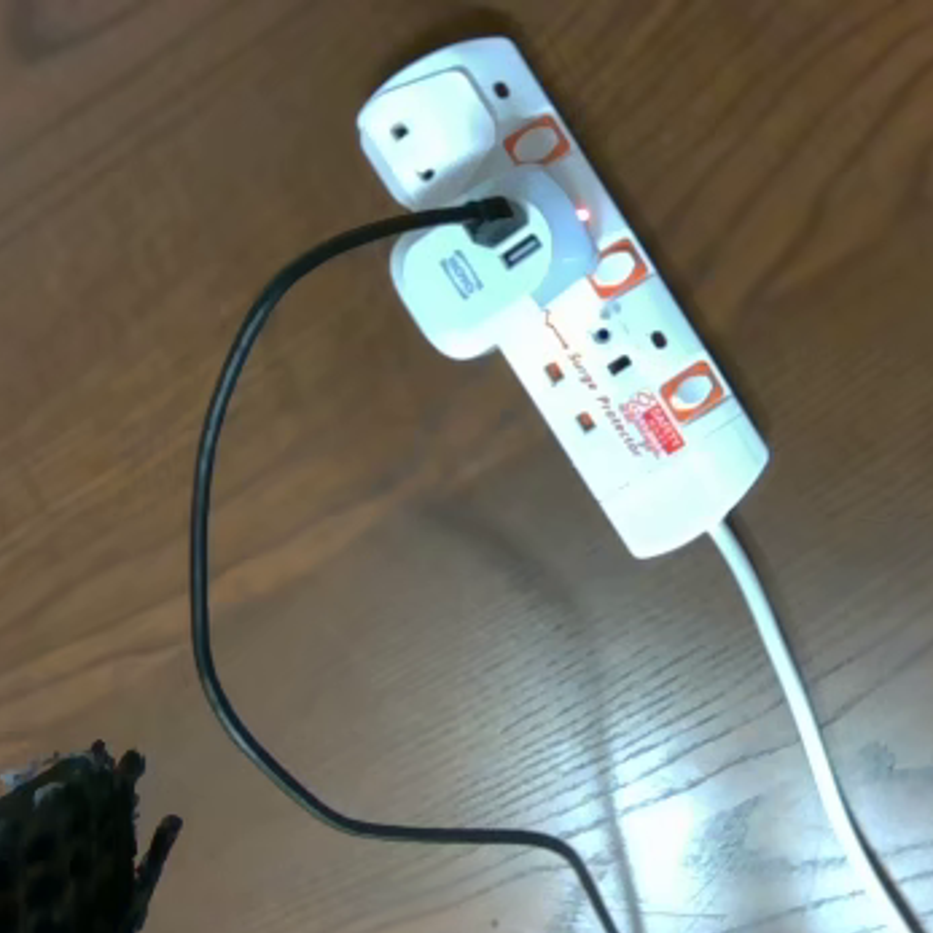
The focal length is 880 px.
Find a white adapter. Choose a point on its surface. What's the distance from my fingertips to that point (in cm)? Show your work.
Where the fingertips would meet: at (533, 800), depth ≈ 9.5 cm
White adapter: at (539, 291), depth ≈ 29.8 cm
Ahead = object depth − fingertip depth = 29.8 − 9.5 = 20.3 cm
Right of the fingertips ≈ 0.2 cm
Down from the fingertips ≈ -9.9 cm
Straight-line distance = √(ahead² + right² + down²) = √(20.3² + 0.2² + (-9.9)²) = 22.6 cm
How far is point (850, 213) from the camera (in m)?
0.33
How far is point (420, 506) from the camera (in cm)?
37.7
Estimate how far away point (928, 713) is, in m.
0.36
